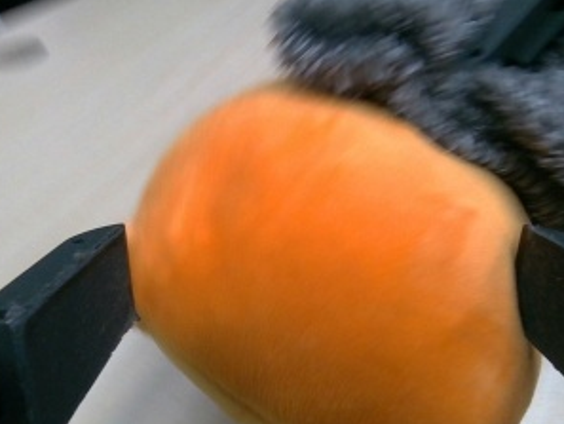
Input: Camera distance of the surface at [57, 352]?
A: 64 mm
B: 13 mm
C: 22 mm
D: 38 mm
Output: A
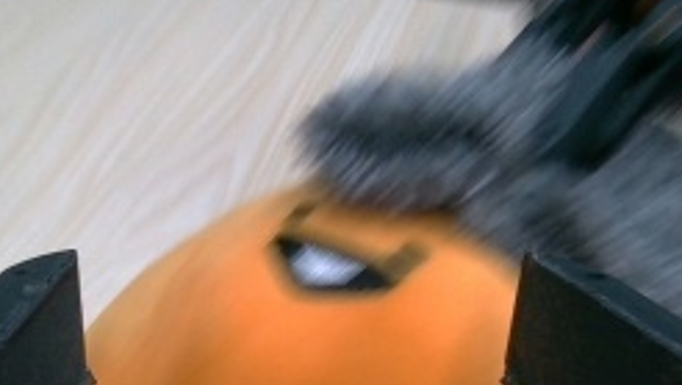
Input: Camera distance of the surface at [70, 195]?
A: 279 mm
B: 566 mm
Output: A
